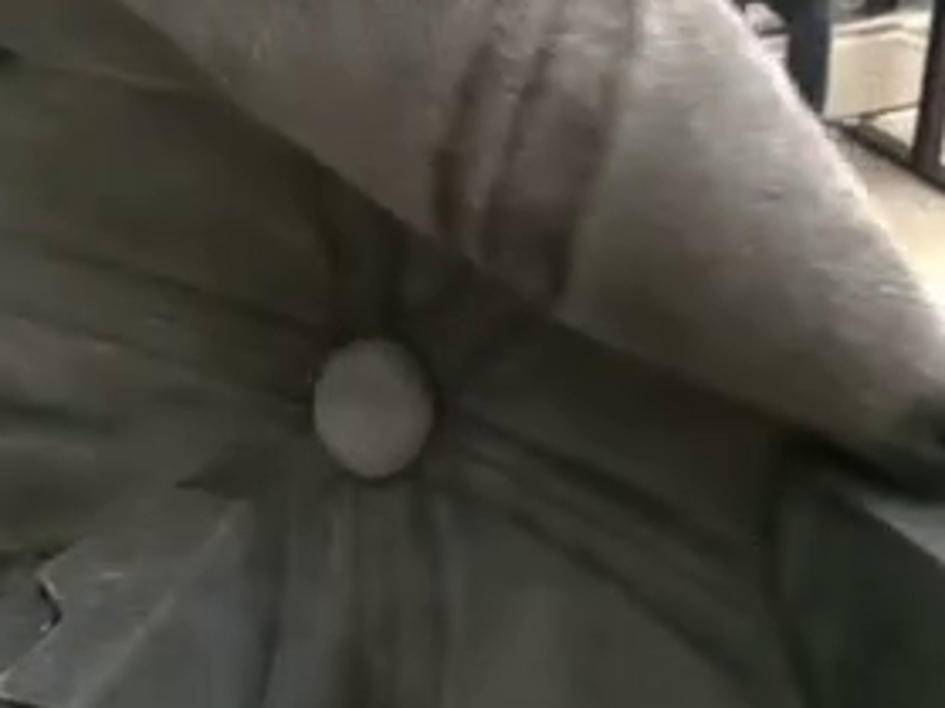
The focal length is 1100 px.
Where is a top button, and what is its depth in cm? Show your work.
Pixel: (370, 401)
Edge pixels: (374, 343), (374, 479)
Apparent size = 479 - 343 = 136 px
Real size ~ 1.3 cm
Depth = focal length * real size / apparent size = 1100 * 1.3 / 136 = 10.5 cm
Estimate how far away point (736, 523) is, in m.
0.103
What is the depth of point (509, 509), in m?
0.106
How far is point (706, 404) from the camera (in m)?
0.102
